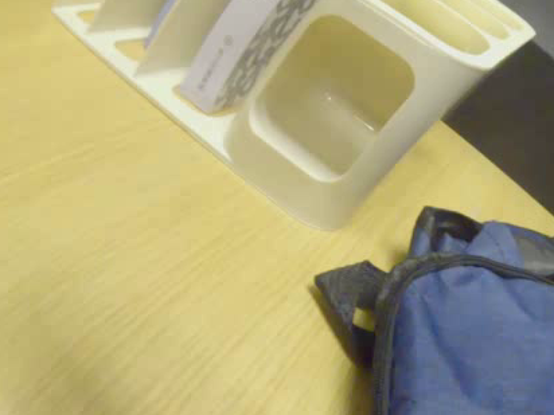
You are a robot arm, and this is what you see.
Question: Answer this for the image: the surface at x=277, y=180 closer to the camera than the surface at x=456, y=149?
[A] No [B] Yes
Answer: B

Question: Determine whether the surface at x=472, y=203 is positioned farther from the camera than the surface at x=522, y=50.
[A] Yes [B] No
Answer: B

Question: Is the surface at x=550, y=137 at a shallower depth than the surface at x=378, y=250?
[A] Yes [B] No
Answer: B

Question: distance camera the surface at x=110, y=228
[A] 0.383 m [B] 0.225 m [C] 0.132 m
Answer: B

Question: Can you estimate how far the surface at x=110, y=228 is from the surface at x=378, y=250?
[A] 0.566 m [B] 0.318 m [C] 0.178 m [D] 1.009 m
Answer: C

